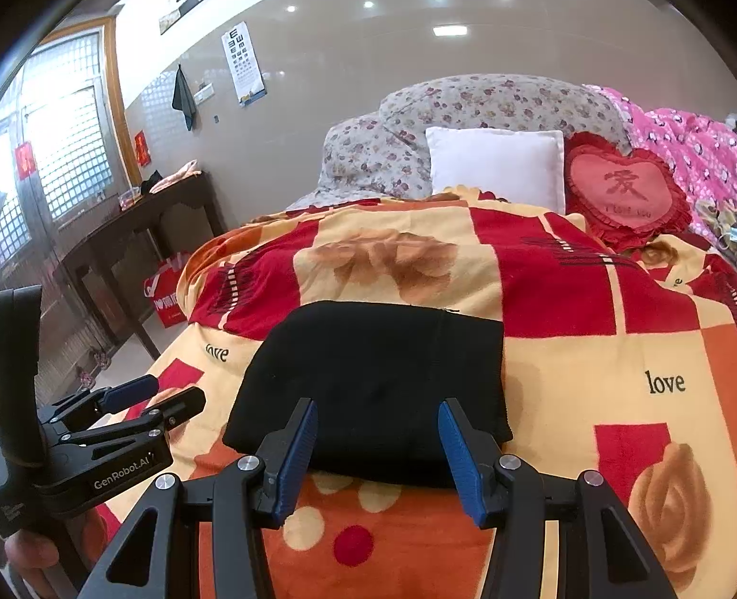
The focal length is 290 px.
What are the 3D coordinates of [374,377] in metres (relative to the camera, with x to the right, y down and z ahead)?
(0.004, 0.058, 0.211)

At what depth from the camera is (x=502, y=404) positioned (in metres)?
0.174

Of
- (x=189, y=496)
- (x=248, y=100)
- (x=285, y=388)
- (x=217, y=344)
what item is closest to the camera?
(x=189, y=496)

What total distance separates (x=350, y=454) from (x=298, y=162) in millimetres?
1424

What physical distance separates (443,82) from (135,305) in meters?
2.376

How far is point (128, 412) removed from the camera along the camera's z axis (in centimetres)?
28.2

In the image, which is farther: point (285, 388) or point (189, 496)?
point (285, 388)

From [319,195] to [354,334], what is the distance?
0.875m

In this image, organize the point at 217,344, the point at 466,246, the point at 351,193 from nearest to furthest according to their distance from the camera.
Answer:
the point at 466,246
the point at 217,344
the point at 351,193

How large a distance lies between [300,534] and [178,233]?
225.5 cm

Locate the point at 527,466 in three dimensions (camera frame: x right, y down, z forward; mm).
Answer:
(46, 47, 66)

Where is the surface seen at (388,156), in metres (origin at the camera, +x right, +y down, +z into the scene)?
(0.063, -0.464, 0.869)

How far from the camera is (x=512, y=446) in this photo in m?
0.181

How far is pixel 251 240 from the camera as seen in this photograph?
2.140ft

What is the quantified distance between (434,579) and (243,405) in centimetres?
19.3

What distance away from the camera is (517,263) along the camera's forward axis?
0.277 metres

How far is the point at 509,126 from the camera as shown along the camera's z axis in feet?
2.321

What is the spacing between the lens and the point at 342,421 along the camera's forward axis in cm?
18.8

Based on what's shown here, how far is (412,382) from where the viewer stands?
200 mm

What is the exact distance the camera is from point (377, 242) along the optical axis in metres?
0.357

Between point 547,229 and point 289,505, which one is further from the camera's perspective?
point 547,229

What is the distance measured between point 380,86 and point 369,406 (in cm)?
125.7

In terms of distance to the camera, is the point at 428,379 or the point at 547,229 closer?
the point at 428,379
